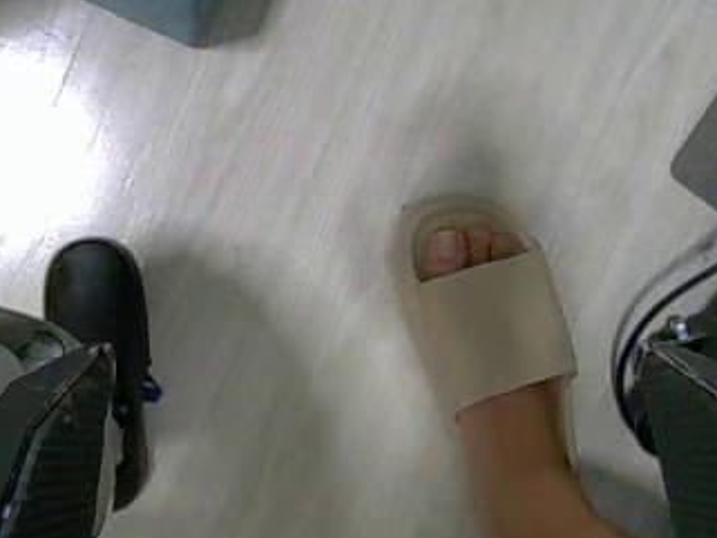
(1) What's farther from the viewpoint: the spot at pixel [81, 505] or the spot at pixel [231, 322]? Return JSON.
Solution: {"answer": "spot at pixel [231, 322]"}
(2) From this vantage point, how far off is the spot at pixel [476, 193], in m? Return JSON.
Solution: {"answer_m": 0.726}
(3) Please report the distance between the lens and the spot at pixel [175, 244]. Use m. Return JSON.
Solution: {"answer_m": 0.684}
